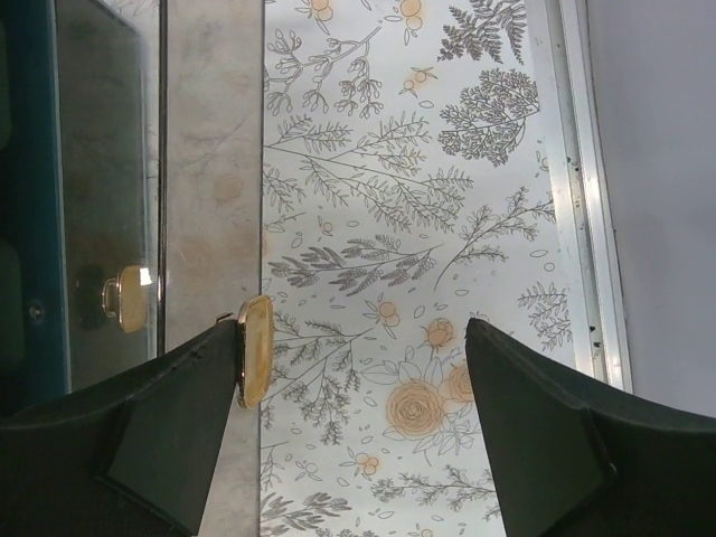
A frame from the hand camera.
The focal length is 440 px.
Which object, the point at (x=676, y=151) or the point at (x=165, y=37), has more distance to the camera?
The point at (x=165, y=37)

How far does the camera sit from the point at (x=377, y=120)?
Approximately 0.282 meters

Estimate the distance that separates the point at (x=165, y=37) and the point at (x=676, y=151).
Approximately 0.317 meters

